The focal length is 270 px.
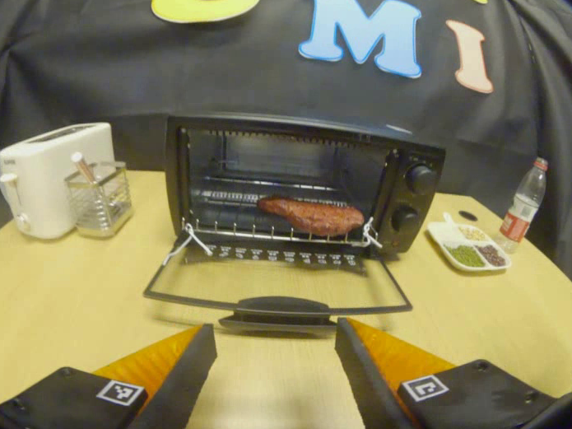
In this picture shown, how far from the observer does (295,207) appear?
346mm

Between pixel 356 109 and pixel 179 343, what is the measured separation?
0.677 meters

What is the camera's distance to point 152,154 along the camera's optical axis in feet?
1.974

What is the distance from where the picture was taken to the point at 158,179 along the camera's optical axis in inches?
23.27

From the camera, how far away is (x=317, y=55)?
543 mm

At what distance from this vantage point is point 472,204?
685 mm

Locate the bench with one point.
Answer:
(21,300)

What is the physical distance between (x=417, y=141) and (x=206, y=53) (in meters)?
0.535

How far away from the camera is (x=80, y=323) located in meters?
0.207

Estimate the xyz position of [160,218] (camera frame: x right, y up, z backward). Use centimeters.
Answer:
(-22.8, -1.0, -44.1)

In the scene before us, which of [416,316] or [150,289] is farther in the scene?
[416,316]

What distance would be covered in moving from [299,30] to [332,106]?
249 millimetres

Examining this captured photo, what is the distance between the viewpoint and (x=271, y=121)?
27.4 centimetres

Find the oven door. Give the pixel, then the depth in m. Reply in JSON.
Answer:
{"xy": [276, 291], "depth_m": 0.315}

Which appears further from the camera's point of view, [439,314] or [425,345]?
[439,314]

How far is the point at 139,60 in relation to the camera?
47.7 cm

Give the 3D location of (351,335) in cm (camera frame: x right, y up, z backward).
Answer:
(3.6, -7.4, -12.6)

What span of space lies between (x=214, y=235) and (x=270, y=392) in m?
0.253

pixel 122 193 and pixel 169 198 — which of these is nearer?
pixel 169 198
